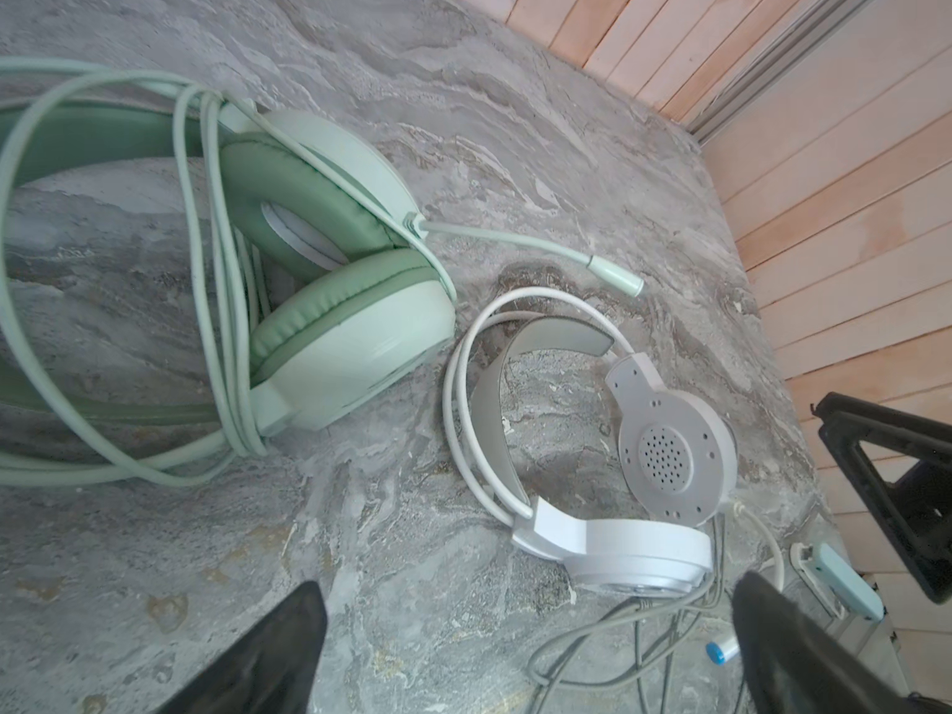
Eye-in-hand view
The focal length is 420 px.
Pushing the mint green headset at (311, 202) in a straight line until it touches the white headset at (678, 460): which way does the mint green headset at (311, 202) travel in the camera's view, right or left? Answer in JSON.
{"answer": "right"}

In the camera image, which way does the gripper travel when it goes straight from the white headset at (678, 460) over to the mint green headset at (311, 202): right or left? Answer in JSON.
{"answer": "left"}

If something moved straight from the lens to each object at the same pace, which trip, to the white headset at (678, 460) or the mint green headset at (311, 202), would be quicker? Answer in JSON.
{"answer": "the mint green headset"}

